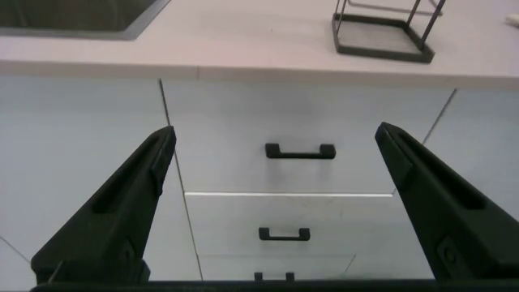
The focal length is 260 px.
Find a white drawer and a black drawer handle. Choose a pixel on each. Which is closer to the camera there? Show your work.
White drawer: pixel (222, 268), depth ≈ 62.3 cm
Black drawer handle: pixel (327, 153), depth ≈ 37.0 cm
Compare the depths: 37.0 < 62.3
Closer: black drawer handle
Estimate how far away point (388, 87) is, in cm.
31.1
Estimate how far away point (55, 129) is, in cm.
34.2
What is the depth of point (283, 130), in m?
0.36
